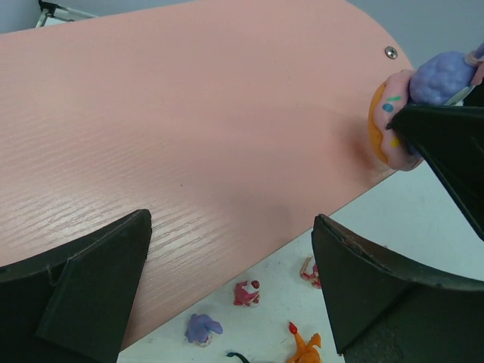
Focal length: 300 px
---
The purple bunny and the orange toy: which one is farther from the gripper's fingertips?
The orange toy
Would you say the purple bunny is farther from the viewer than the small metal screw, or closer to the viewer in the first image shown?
Farther
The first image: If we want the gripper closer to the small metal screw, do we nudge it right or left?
Right
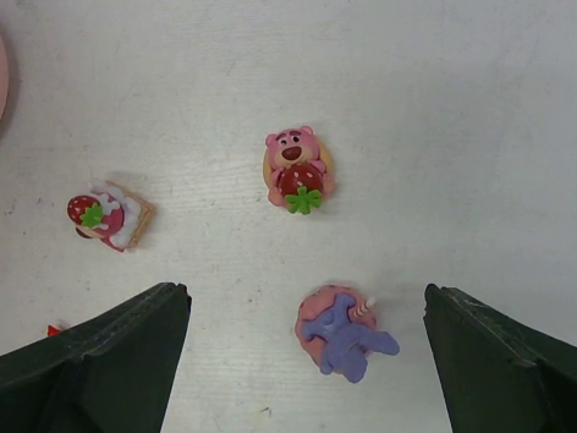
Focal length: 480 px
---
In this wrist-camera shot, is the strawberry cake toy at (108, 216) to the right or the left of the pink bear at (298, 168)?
Left
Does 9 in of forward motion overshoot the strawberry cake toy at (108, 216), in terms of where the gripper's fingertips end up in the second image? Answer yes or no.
Yes
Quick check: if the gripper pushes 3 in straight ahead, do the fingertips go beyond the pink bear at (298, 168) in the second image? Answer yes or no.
No
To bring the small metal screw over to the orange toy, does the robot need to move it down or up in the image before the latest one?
Down
